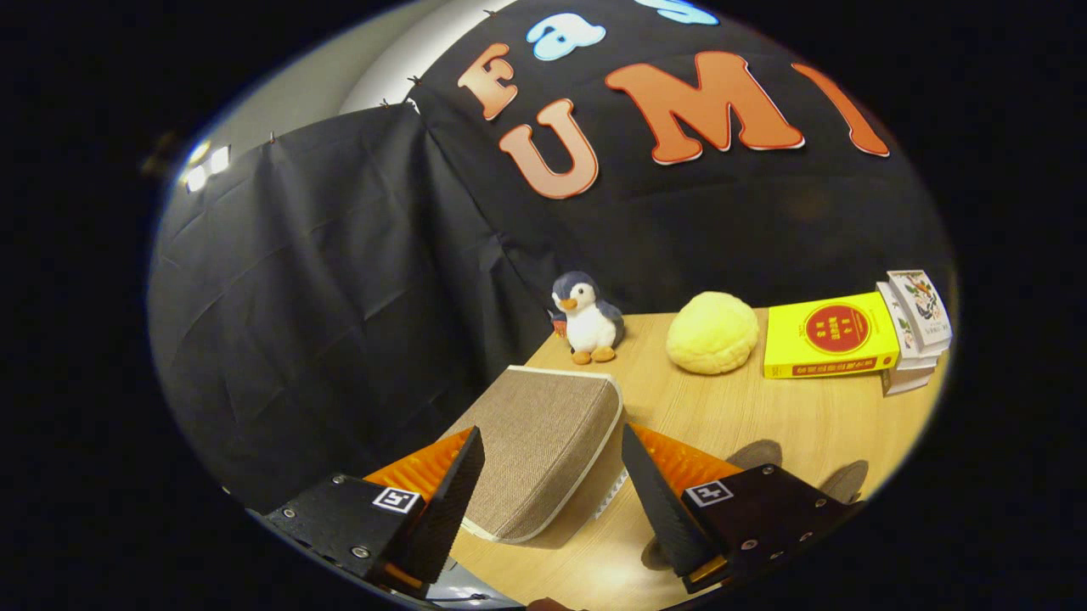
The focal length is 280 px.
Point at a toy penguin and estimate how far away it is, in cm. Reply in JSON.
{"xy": [594, 316], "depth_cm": 60.2}
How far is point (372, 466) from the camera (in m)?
0.692
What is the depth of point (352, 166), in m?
0.724
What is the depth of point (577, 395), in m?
0.311
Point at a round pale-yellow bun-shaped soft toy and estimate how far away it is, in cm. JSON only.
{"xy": [715, 323], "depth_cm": 39.9}
